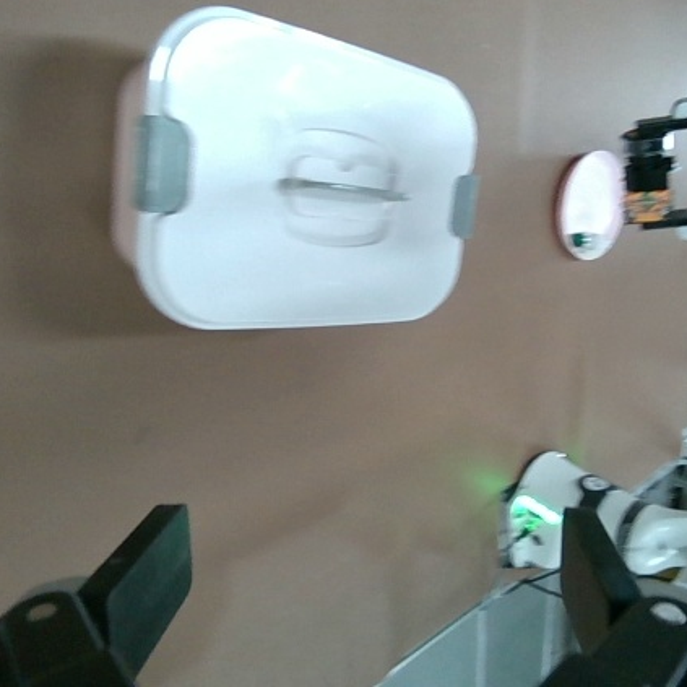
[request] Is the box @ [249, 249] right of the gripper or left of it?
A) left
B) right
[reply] A) left
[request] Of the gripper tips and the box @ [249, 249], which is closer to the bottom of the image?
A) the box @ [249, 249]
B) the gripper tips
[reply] B) the gripper tips
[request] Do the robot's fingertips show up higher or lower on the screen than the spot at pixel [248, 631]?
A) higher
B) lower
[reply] A) higher
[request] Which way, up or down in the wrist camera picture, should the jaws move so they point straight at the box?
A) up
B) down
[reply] A) up
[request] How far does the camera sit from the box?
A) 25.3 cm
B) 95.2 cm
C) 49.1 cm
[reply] C) 49.1 cm
